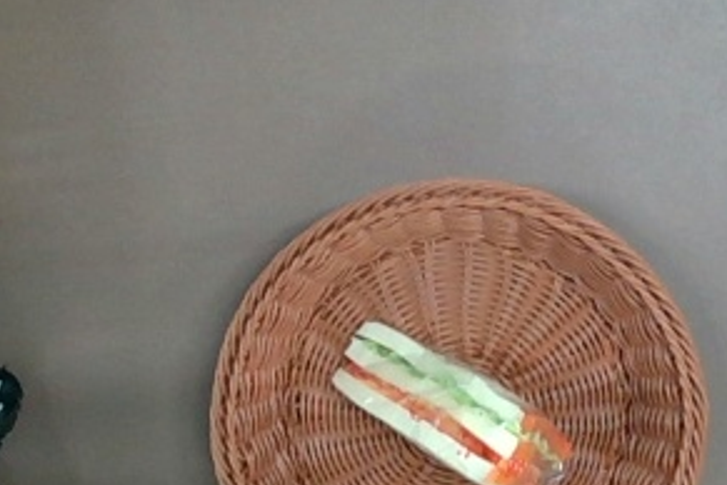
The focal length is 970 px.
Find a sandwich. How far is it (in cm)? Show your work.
Pixel: (458, 411)
Endpoints: (429, 454), (478, 373)
Span in the image = √((478 - 429)² + (454 - 373)²) = 95 px
Real span ≈ 5.1 cm
Distance = focal length × real span / span in the image = 970 × 5.1 / 95 = 52.1 cm
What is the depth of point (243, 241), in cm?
61.0
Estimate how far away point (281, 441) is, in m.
0.609
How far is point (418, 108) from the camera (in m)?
0.595
